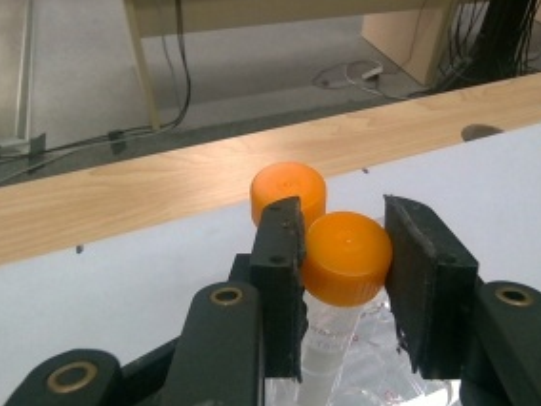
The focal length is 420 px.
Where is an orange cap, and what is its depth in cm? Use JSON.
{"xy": [347, 260], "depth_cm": 8.4}
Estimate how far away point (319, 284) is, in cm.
8.5
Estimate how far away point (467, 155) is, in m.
0.330
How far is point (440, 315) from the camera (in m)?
0.075
